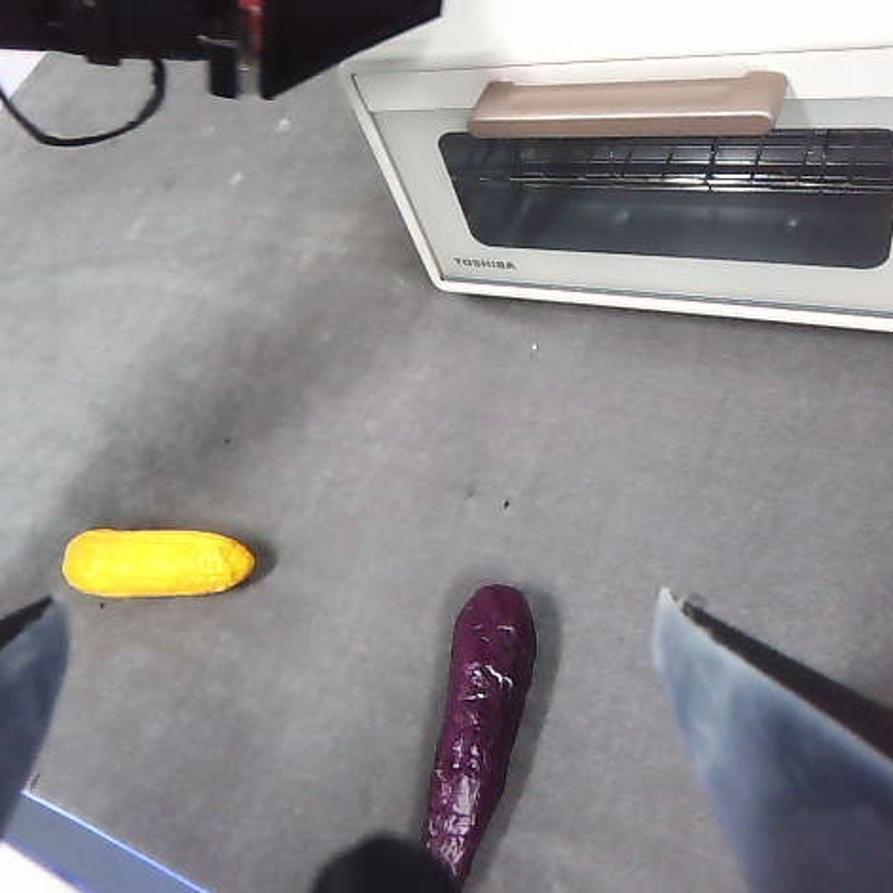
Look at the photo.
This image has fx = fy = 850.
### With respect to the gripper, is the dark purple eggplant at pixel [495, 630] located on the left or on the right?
right

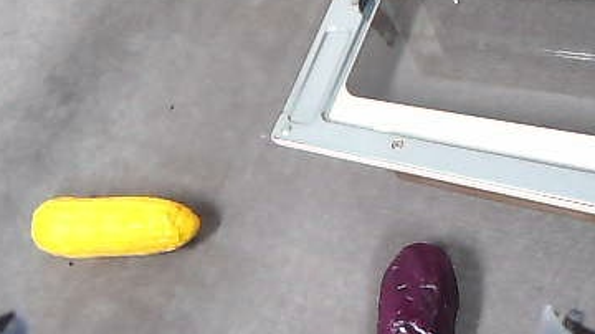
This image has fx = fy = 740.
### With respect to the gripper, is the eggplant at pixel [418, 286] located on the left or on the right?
right

